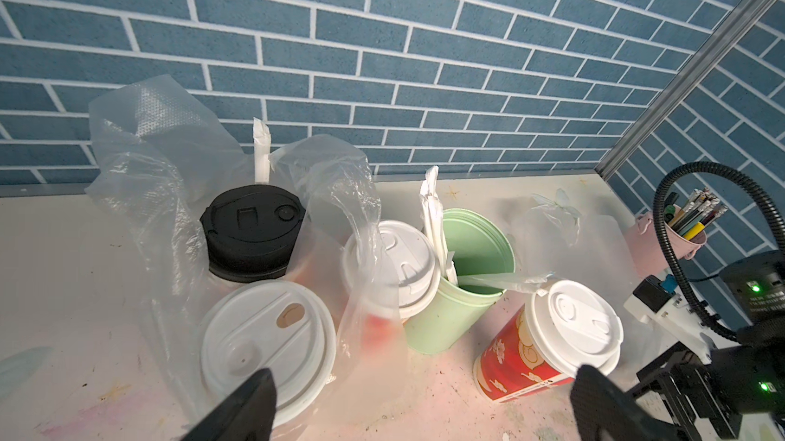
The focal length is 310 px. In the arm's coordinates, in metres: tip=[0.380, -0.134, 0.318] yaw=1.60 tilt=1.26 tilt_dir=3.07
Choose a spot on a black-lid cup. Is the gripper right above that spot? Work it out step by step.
Black-lid cup: at (252, 229)
Going straight down, the gripper lands: below the image
Error right in the image ≈ -0.103 m
Error up in the image ≈ 0.124 m
Image right, in the arm's axes = (cos(yaw), sin(yaw)) = (cos(1.60), sin(1.60)) = (-0.029, 1.000)
Image up, in the arm's axes = (-sin(yaw), cos(yaw)) = (-1.000, -0.029)
Move = error right · image right + error up · image up = -0.103 · (-0.029, 1.000) + 0.124 · (-1.000, -0.029) = (-0.121, -0.107) m
Target = tip + move = (0.380, -0.134) + (-0.121, -0.107) = (0.259, -0.241) m
Length of the move = √((-0.121)² + (-0.107)²) = 0.162 m
Lined up (within 0.02 m)? 0.162 ≥ 0.02, so no
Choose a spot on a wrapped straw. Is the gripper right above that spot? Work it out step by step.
Wrapped straw: at (260, 150)
Going straight down, the gripper lands: below the image
Error right in the image ≈ -0.118 m
Error up in the image ≈ 0.188 m
Image right, in the arm's axes = (cos(yaw), sin(yaw)) = (cos(1.60), sin(1.60)) = (-0.029, 1.000)
Image up, in the arm's axes = (-sin(yaw), cos(yaw)) = (-1.000, -0.029)
Move = error right · image right + error up · image up = -0.118 · (-0.029, 1.000) + 0.188 · (-1.000, -0.029) = (-0.185, -0.123) m
Target = tip + move = (0.380, -0.134) + (-0.185, -0.123) = (0.195, -0.257) m
Length of the move = √((-0.185)² + (-0.123)²) = 0.222 m
Lined up (within 0.02 m)? 0.222 ≥ 0.02, so no
